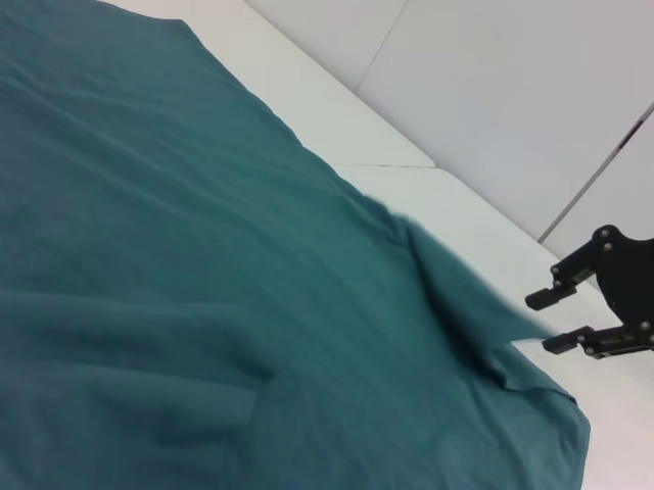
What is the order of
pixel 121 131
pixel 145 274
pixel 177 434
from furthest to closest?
pixel 121 131
pixel 145 274
pixel 177 434

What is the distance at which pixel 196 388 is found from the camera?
285 mm

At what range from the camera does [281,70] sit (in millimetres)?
889

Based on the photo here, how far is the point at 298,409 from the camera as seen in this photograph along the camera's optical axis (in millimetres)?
342

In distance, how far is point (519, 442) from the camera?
1.390 ft

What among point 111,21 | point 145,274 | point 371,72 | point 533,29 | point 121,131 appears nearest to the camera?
point 145,274

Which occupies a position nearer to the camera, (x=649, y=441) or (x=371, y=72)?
(x=649, y=441)

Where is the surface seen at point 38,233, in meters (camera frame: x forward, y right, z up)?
(0.350, -0.157, 0.008)

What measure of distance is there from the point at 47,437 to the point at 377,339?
243 millimetres

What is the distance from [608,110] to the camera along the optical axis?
2.562 feet

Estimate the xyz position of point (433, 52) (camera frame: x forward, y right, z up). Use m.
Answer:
(0.921, 0.167, 0.289)

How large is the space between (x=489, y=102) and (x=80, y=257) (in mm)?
676

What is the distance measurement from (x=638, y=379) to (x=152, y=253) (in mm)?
510

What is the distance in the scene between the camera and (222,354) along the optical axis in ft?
1.08

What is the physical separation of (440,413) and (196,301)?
0.569 ft

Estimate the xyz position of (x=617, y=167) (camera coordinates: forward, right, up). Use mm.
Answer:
(782, 370, 100)

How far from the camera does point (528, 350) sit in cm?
55.8

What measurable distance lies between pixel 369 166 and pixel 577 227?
11.67 inches

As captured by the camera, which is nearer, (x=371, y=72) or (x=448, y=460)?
(x=448, y=460)

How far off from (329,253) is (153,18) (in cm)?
44.1

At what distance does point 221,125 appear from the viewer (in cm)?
61.2

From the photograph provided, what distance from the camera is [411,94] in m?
0.95

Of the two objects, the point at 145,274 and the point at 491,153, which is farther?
the point at 491,153
